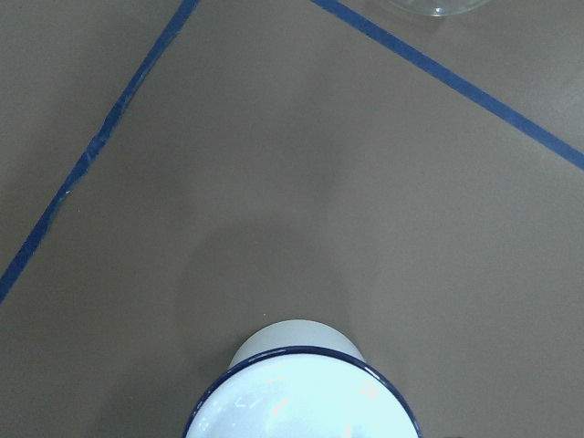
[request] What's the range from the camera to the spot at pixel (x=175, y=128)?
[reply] Roughly 11.4 inches
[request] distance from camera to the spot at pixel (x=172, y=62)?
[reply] Roughly 11.5 inches
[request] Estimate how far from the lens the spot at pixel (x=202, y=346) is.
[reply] Roughly 11.2 inches
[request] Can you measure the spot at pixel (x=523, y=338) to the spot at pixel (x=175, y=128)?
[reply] Roughly 10.8 inches
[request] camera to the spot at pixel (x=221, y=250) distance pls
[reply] Roughly 11.3 inches
